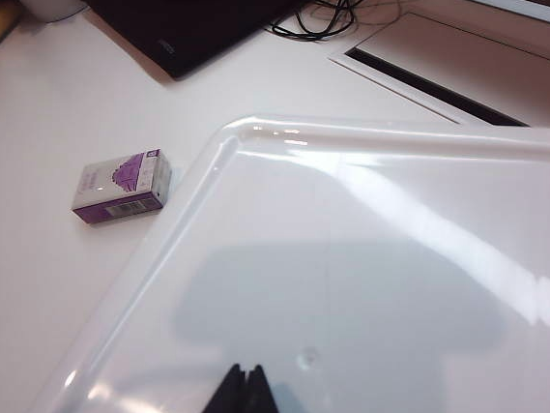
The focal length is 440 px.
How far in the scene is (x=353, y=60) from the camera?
1.505 feet

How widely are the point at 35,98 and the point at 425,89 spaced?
501 millimetres

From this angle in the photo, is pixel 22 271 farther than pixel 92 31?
No

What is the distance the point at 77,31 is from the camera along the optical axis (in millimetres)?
707

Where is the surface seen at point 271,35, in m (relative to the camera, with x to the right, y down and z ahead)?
(-0.004, -0.207, 0.538)

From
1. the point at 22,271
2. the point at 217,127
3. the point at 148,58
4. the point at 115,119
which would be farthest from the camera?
the point at 148,58

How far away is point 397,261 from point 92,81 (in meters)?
0.485

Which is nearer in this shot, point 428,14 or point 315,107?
point 315,107

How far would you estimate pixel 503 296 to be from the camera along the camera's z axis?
0.247 meters

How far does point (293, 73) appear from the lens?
1.556 ft

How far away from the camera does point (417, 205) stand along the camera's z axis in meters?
0.296

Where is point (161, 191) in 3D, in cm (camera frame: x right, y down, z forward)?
(-10.1, -1.4, 39.6)

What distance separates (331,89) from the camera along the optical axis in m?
0.439

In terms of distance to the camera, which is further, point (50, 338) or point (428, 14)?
point (428, 14)

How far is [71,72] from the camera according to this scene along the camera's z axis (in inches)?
24.49

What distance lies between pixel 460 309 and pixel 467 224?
0.192 feet

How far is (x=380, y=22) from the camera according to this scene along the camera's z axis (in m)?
0.490

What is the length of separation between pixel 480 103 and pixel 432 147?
89mm

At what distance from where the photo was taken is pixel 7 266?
1.323ft

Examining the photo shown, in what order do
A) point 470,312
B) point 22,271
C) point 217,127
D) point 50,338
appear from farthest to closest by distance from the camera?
point 217,127 → point 22,271 → point 50,338 → point 470,312

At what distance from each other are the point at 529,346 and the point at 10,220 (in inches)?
17.94

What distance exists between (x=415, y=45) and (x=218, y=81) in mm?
215

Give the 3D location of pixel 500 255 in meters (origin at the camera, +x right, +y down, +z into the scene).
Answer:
(0.136, 0.030, 0.262)
